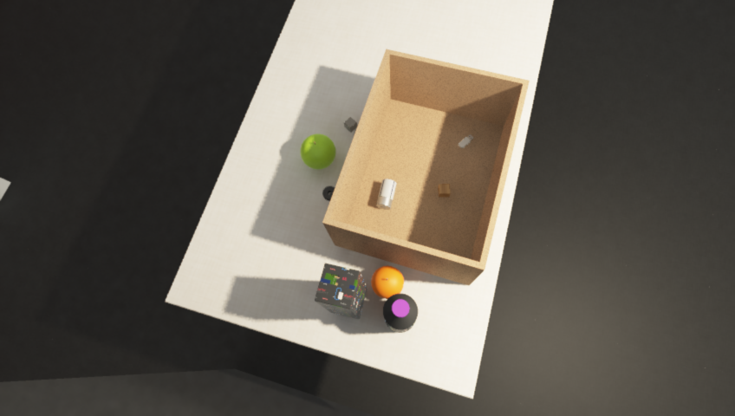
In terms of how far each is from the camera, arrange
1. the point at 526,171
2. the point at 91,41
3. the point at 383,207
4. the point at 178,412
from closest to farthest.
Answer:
the point at 178,412
the point at 383,207
the point at 526,171
the point at 91,41

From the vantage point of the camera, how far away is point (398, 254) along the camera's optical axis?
0.846 meters

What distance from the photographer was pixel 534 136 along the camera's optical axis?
5.590ft

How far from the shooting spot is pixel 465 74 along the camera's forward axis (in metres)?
0.896

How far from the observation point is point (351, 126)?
102.9 cm

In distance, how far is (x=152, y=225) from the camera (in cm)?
168.2

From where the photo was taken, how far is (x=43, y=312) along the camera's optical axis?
1.597 meters

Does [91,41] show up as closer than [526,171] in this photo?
No

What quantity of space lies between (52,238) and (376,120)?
147.1 cm

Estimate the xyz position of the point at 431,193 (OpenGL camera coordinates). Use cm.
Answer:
(14.4, 3.2, -98.1)

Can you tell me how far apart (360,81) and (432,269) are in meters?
0.516

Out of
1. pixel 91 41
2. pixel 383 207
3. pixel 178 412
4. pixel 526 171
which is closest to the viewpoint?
pixel 178 412

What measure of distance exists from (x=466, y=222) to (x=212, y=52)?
4.994ft

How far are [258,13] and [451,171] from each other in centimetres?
145.9

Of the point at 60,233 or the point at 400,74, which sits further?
the point at 60,233

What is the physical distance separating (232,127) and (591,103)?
4.779 ft

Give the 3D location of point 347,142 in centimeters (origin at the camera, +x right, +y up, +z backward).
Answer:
(-4.9, 15.7, -104.1)

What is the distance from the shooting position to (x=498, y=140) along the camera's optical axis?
101.4cm

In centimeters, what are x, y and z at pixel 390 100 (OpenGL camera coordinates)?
(5.6, 26.3, -106.7)

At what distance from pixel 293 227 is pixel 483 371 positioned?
0.869 m

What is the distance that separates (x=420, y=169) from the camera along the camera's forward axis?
1.002 meters

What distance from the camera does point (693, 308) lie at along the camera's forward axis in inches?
57.45

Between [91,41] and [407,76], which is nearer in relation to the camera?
[407,76]
